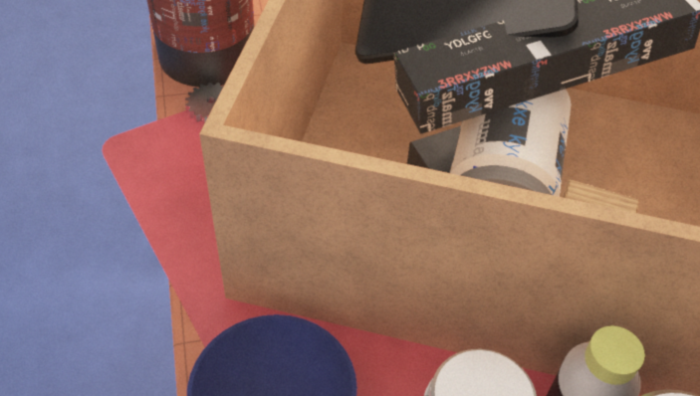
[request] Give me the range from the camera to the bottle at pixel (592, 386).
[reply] 45.5 cm
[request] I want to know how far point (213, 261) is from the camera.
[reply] 60.4 cm
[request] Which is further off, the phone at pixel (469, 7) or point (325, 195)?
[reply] The phone at pixel (469, 7)
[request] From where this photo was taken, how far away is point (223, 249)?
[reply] 53.5 cm
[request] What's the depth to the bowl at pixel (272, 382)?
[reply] 54.0 cm
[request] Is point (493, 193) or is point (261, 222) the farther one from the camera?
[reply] Point (261, 222)
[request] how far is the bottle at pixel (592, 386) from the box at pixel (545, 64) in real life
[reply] 20.2 cm
